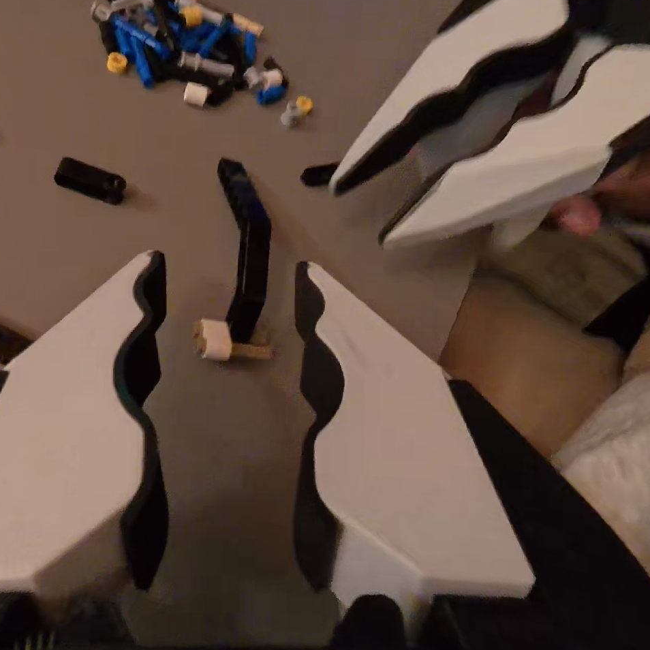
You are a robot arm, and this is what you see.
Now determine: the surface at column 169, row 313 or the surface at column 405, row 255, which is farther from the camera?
the surface at column 405, row 255

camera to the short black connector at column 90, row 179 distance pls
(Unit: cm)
approx. 17.4 centimetres

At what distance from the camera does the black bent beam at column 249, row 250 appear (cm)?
approx. 18.3 centimetres

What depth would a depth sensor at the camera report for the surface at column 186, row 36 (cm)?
approx. 23.1 centimetres

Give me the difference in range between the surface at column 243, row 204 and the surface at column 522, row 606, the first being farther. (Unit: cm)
approx. 12.9 centimetres

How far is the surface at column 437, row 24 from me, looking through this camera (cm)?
approx. 34.4 centimetres

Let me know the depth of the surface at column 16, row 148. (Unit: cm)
approx. 17.4 centimetres

